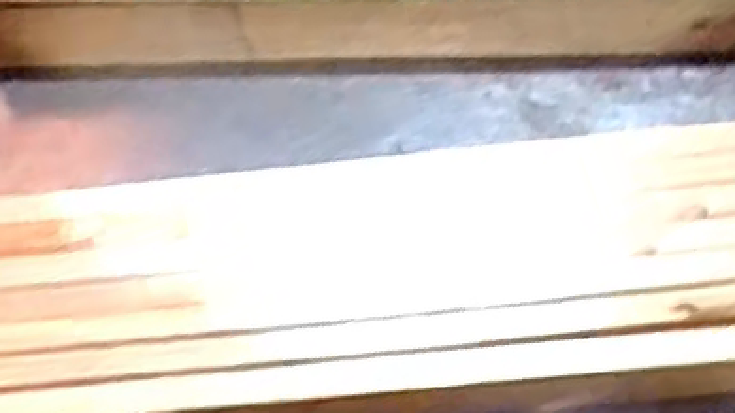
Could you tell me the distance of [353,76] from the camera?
584mm

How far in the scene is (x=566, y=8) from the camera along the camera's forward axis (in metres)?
0.548

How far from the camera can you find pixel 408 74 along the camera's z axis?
585 mm

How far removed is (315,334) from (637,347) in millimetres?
139

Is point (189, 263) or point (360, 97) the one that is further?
point (360, 97)

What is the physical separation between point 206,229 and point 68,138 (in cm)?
14.6

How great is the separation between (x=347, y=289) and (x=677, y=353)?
14.5cm

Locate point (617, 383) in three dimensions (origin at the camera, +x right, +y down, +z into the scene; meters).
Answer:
(0.109, 0.078, 0.468)

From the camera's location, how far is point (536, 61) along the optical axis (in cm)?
58.5

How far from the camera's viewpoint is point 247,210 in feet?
1.601

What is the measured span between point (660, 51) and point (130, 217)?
294 mm

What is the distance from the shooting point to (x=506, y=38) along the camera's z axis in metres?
0.570

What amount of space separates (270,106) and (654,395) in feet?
0.825

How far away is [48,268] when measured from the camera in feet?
1.558

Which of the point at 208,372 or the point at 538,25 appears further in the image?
the point at 538,25

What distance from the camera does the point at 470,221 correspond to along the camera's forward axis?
1.594 feet

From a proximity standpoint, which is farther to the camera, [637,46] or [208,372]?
[637,46]

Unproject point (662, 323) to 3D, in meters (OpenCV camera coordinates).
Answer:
(0.128, 0.051, 0.465)

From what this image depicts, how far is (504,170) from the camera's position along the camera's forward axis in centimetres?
49.9

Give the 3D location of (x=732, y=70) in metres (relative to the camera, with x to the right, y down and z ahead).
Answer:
(0.196, -0.073, 0.589)

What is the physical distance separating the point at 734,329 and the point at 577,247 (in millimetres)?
74
